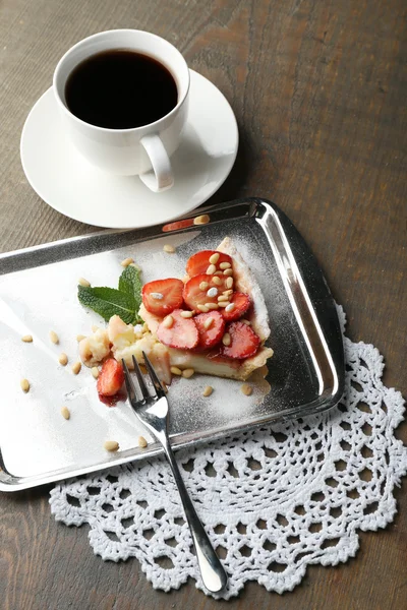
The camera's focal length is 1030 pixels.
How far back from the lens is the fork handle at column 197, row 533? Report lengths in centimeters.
59.9 cm
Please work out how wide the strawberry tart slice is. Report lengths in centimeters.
7.2 cm
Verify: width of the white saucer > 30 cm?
no
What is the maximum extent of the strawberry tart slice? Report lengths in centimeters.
11.9 cm
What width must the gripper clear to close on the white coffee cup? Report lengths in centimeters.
8.0 cm
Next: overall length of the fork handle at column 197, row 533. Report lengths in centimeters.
9.5 cm
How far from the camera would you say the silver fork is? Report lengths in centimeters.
62.5 cm
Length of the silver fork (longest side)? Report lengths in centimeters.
14.6 cm
